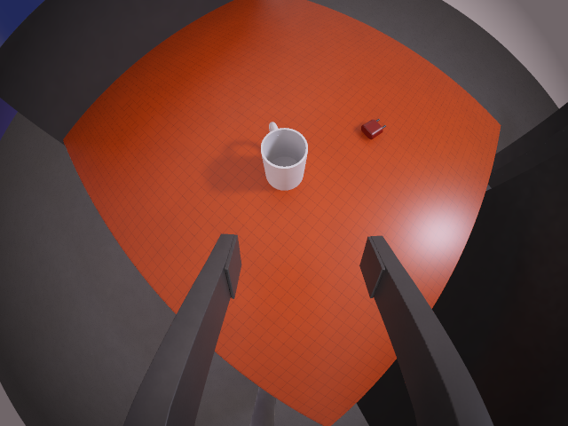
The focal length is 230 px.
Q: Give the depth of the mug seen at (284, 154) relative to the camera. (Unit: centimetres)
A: around 40.9 centimeters
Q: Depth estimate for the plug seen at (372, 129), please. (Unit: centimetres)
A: around 41.2 centimeters
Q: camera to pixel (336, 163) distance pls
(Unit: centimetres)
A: around 41.6 centimeters
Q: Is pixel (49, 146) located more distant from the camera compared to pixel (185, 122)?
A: yes
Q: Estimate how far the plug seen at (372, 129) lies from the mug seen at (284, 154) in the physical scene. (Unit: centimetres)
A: around 18.4 centimeters
